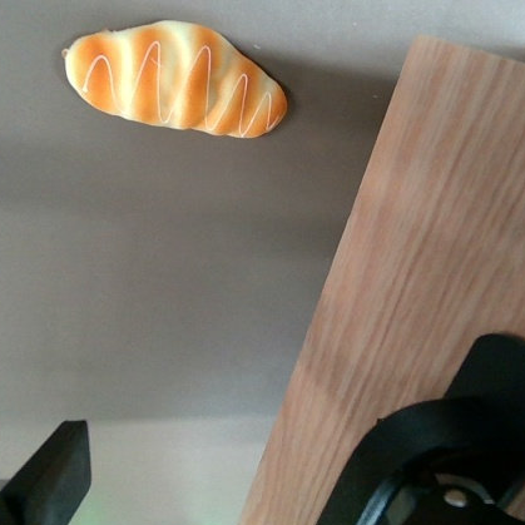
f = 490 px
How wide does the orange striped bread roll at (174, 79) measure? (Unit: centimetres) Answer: That'd be about 5.9 centimetres.
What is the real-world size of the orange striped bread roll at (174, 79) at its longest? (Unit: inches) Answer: I'd put the orange striped bread roll at (174, 79) at 5.2 inches.
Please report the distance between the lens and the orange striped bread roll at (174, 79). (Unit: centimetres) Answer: Maybe 27.5 centimetres.
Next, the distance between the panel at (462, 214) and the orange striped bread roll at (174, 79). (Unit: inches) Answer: The distance is about 7.6 inches.
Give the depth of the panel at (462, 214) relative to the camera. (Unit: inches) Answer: It's roughly 5.6 inches from the lens.
